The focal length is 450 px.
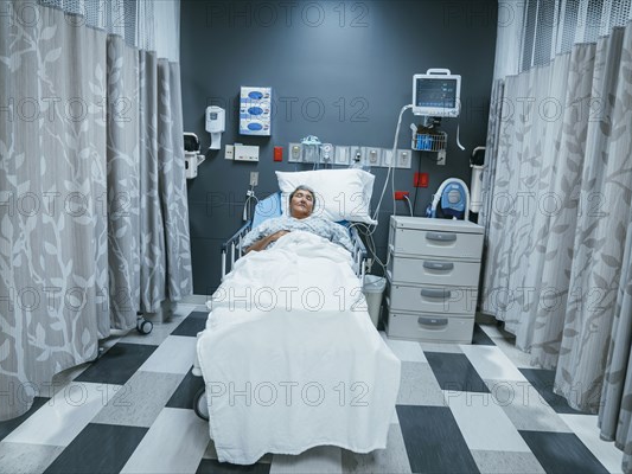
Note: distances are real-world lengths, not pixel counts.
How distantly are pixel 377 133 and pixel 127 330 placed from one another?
2.16m

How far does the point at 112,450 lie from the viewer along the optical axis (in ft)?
5.53

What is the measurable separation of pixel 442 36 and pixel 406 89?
1.48ft

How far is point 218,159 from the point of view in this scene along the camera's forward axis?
3427mm

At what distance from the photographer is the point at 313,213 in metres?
3.04

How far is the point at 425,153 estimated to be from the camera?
11.0 feet

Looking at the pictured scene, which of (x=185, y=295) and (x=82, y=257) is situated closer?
(x=82, y=257)

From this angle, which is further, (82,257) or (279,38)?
(279,38)

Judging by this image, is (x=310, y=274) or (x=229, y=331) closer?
(x=229, y=331)

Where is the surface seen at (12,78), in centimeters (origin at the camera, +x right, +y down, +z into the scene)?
(-118, -61, 176)

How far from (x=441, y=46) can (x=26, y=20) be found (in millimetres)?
2572

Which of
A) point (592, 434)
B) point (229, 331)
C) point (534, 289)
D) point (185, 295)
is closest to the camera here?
point (229, 331)

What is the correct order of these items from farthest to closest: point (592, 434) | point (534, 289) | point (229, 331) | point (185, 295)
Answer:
point (185, 295) > point (534, 289) > point (592, 434) > point (229, 331)

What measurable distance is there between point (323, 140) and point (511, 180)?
4.44ft

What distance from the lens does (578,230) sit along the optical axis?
2.01 m

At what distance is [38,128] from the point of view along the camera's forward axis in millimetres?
1868

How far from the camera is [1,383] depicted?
177 centimetres

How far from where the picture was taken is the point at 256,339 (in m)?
1.61

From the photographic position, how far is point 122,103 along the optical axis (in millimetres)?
2453

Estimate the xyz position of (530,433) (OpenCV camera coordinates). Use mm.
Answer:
(917, 838, 1908)

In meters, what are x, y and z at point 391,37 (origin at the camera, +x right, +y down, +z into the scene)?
(0.55, -1.45, 3.25)

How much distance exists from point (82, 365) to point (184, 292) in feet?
3.03

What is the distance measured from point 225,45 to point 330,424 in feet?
9.08
